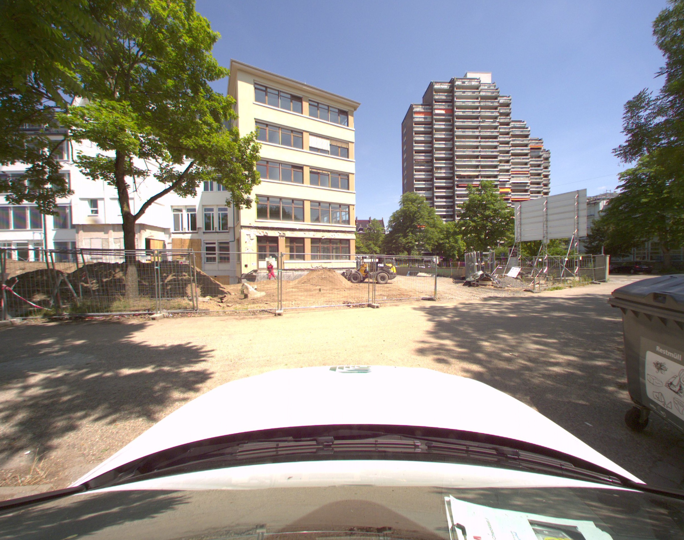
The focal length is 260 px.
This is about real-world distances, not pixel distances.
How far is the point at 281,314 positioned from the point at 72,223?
38927 mm

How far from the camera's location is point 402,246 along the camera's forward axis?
137 ft

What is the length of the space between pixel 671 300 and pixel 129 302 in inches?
455

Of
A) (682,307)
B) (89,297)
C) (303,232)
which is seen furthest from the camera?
(303,232)

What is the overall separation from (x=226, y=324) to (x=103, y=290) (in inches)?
302

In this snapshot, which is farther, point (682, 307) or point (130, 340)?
point (130, 340)

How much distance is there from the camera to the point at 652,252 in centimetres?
4027

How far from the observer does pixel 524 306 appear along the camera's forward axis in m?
9.50

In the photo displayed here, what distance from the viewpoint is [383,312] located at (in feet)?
28.3

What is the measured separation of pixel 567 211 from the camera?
19887mm

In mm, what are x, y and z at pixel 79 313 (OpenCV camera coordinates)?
(-7916, 1308, 7568)

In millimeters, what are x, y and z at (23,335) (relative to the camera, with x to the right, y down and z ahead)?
(-7350, 1501, 5813)

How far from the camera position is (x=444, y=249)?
53.8 meters

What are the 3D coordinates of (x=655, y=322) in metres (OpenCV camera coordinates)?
(2.49, 0.43, 2.06)

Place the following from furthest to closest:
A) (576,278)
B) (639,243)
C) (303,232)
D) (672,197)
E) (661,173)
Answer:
(639,243), (303,232), (576,278), (672,197), (661,173)

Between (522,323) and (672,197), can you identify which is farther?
(672,197)

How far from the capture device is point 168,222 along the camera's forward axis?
30544 millimetres

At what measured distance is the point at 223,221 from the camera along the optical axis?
37794 millimetres

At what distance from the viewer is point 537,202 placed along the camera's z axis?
21735 millimetres

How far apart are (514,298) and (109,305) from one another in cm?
1583

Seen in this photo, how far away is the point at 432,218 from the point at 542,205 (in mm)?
20546

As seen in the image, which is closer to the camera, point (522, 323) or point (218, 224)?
point (522, 323)

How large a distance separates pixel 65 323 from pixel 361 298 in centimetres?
1000
